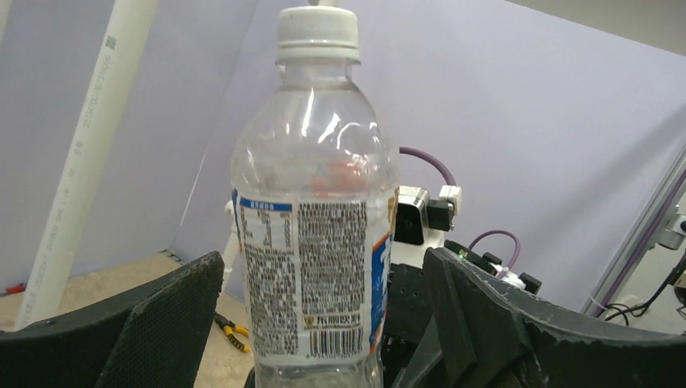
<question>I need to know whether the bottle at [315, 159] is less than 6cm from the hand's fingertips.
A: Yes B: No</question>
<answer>A</answer>
